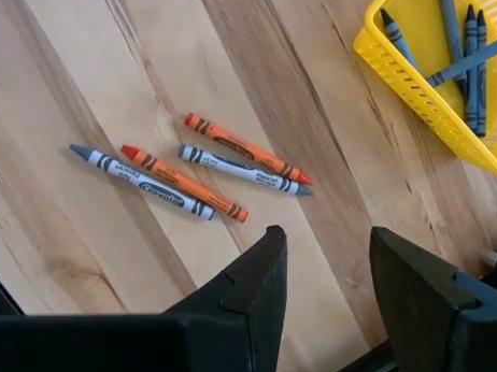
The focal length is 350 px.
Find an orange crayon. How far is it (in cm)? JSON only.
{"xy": [207, 128], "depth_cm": 21.7}
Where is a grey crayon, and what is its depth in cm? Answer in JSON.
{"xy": [451, 25], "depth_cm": 24.7}
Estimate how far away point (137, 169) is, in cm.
21.5
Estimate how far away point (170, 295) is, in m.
0.232
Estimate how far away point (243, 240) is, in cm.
24.0
